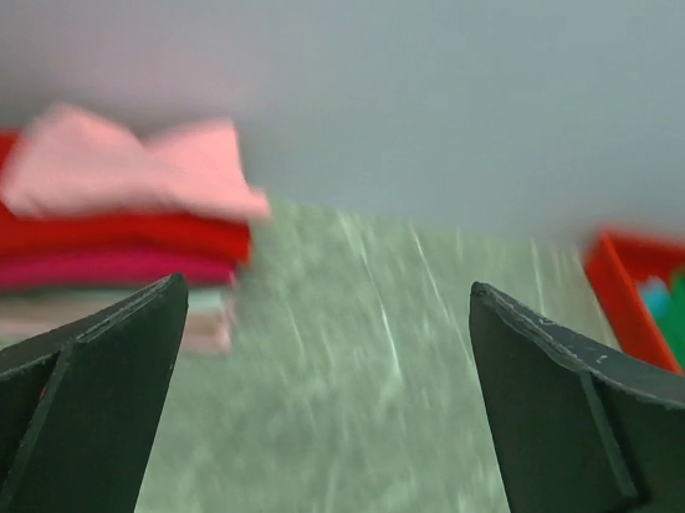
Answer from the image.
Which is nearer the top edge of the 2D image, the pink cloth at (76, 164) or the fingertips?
The pink cloth at (76, 164)

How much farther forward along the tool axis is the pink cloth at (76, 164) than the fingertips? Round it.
Roughly 27cm

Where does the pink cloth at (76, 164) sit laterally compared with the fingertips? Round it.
Left 26cm

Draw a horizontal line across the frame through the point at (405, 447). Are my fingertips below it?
No

